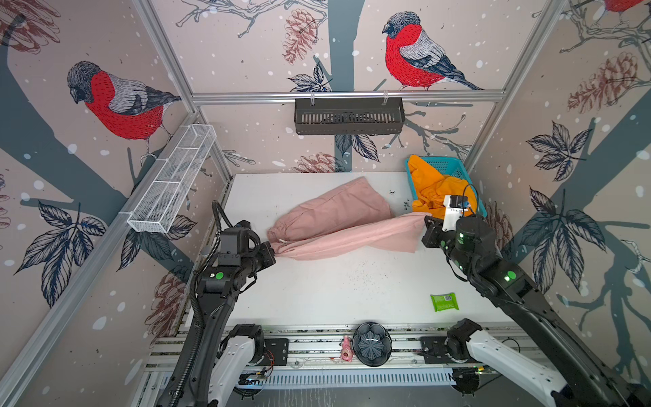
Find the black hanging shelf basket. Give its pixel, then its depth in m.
(384, 115), 0.956 m
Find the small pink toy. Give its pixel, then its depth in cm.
(347, 351), 71.3 cm
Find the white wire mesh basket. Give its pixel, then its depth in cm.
(172, 175), 80.2 cm
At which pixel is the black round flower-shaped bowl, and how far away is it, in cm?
(372, 344), 75.0 cm
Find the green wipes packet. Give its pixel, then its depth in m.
(448, 301), 0.833 m
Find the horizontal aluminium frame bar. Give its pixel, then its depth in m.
(307, 98), 0.914 m
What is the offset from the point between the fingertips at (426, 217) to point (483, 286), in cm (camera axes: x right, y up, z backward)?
2.3, -11.1, 23.3
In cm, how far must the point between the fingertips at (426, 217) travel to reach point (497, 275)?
26.1
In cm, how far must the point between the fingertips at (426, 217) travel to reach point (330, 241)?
28.5
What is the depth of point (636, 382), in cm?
55.2
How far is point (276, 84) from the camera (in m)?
0.93
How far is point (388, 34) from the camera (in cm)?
81.6
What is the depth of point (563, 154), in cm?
70.5
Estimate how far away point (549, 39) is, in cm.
77.6
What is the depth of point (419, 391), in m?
0.69
